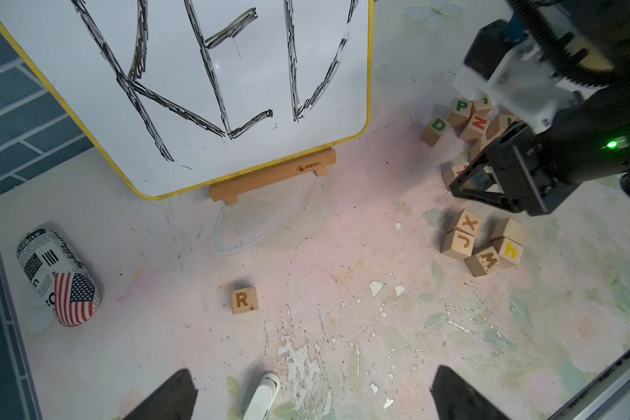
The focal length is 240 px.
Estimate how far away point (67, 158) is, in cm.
43.5
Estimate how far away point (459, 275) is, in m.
0.366
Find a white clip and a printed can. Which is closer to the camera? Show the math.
White clip: at (260, 402), depth ≈ 29.7 cm
Printed can: at (58, 278), depth ≈ 34.4 cm
Compare the depths: 29.7 < 34.4
Closer to the camera: white clip
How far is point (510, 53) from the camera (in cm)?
18.7
